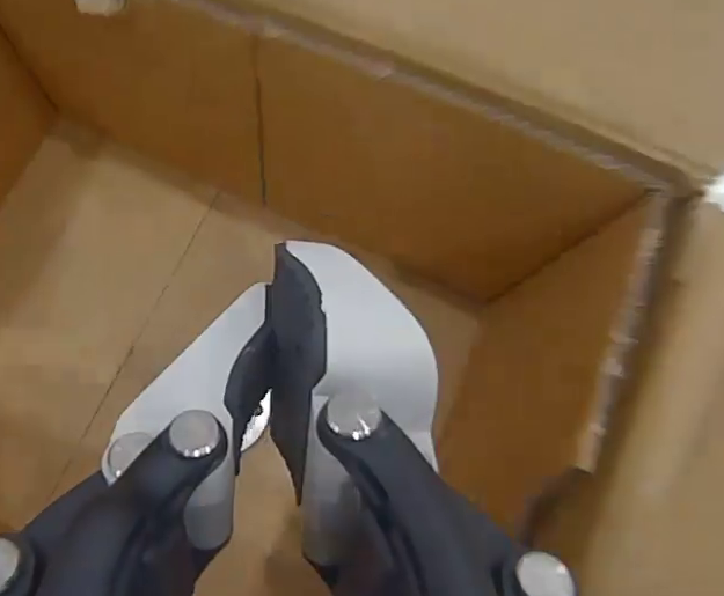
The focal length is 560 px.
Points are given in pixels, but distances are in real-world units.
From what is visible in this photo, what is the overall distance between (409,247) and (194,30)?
0.502 ft

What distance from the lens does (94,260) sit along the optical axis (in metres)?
0.304

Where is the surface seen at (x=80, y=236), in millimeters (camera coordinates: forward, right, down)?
(305, -165, -35)

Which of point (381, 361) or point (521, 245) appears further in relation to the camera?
point (521, 245)

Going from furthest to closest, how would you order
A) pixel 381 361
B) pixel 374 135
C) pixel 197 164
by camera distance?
pixel 197 164 > pixel 374 135 > pixel 381 361

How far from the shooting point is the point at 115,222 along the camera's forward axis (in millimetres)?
310

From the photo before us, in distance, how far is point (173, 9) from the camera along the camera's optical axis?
0.617 ft

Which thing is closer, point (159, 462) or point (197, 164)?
point (159, 462)

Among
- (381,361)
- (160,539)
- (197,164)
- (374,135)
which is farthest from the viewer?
(197,164)

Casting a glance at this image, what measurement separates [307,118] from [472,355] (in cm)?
16.6

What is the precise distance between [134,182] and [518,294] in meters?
0.224

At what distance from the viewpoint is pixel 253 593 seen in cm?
27.8

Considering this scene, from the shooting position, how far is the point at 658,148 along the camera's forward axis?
176 millimetres

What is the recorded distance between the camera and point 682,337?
165mm

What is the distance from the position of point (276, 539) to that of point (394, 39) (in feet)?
0.791

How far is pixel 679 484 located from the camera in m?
0.150

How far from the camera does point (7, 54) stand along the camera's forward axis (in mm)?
255

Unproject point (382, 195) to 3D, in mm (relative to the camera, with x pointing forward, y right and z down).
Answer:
(257, 8, -47)

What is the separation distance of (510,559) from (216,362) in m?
0.058

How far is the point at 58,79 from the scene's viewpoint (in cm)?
26.9

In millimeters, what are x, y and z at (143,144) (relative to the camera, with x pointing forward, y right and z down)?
(304, -127, -88)

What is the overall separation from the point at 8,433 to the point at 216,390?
25.2 centimetres
